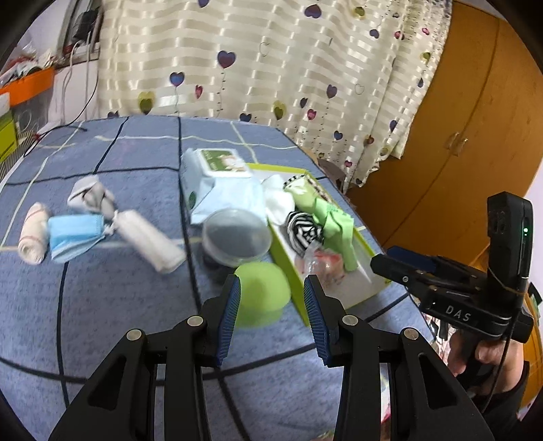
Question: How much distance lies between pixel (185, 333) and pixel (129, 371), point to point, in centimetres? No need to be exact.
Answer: roughly 3 cm

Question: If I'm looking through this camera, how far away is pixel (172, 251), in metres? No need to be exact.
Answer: About 0.20 m.

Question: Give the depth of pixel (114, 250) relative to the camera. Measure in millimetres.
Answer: I'd estimate 194 mm.

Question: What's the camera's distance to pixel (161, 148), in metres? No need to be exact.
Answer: It's roughly 0.38 m from the lens.

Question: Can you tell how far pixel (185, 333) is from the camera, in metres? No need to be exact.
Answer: I'd say 0.07 m.

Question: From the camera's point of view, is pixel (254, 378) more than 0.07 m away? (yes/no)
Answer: yes

